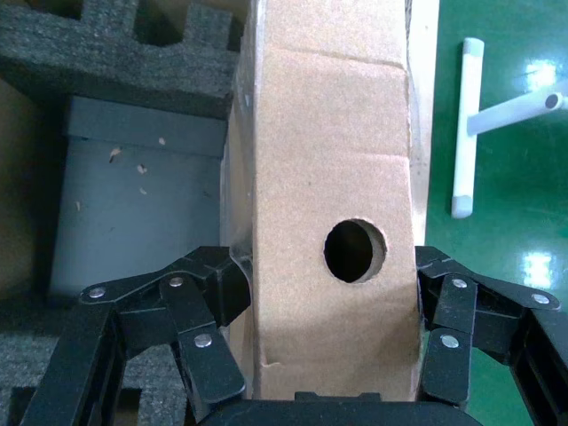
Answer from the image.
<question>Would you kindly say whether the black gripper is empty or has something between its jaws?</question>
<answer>Something between its jaws</answer>
<question>depth of the box @ (331,169)
Use centimetres.</question>
<answer>11.5</answer>
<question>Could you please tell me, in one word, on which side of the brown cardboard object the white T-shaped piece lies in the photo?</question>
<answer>Right</answer>
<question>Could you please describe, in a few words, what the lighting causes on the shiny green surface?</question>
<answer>Bright white reflections</answer>
